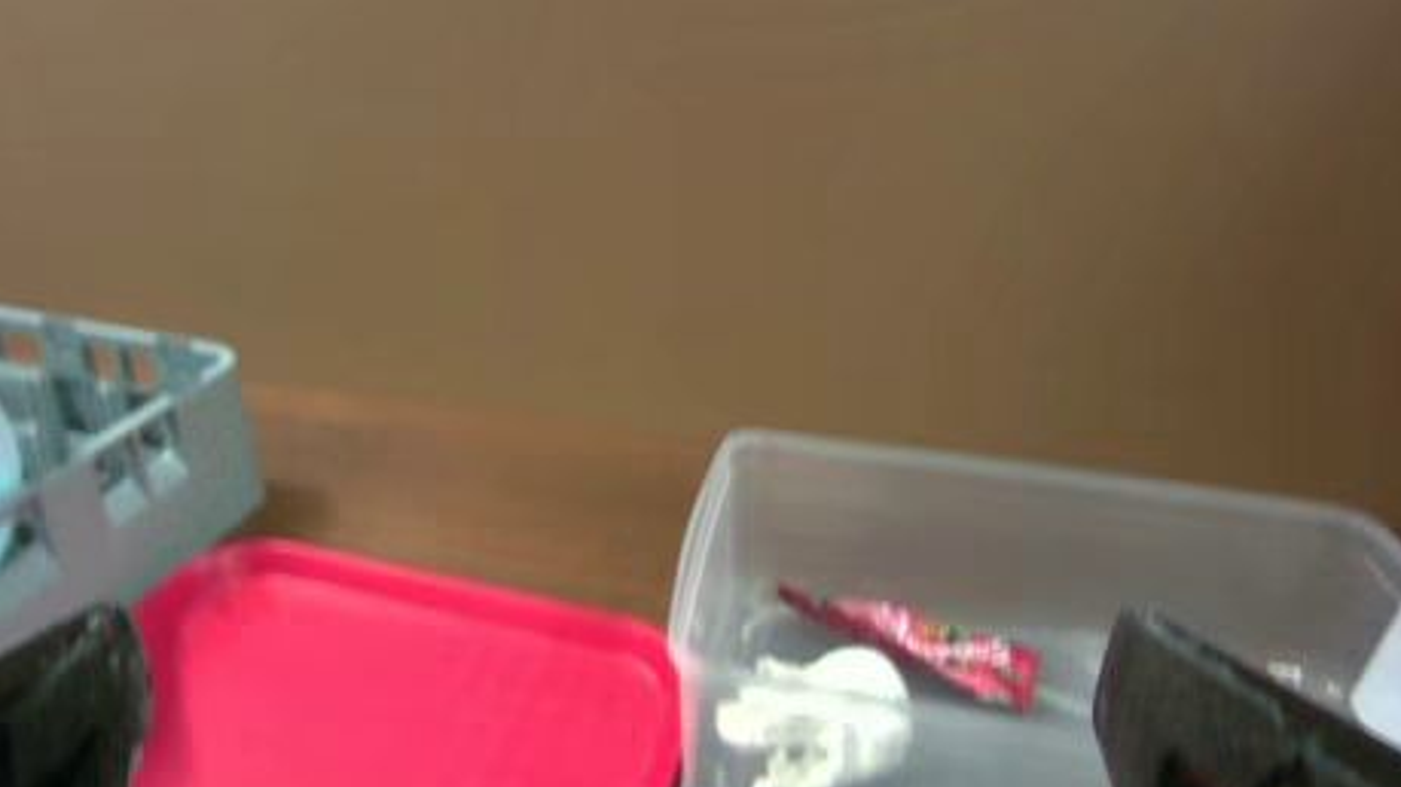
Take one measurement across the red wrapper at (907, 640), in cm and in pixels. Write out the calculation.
Actual size: about 13.0 cm
Opposite edges: (782, 599), (1036, 684)
Size in pixels = sqrt((1036 - 782)^2 + (684 - 599)^2) = 268 px
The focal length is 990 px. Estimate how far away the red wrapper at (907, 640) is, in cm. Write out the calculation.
Depth = focal length * actual size / size in pixels = 990 * 13.0 / 268 = 48.0 cm
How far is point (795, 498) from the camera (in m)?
0.518
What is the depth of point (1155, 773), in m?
0.085
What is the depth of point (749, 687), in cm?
36.5
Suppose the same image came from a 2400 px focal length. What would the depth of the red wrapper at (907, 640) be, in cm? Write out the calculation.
Depth = focal length * actual size / size in pixels = 2400 * 13.0 / 268 = 116.4 cm
